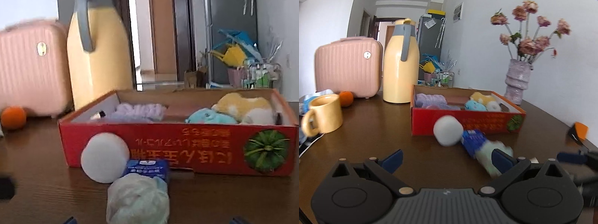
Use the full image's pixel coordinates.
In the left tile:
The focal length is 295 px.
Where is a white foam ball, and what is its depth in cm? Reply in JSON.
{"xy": [103, 157], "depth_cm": 36.6}
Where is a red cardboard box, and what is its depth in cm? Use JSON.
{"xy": [192, 148], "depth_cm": 37.4}
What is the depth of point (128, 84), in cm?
64.3
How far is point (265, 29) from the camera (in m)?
2.477
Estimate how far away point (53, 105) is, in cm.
69.1
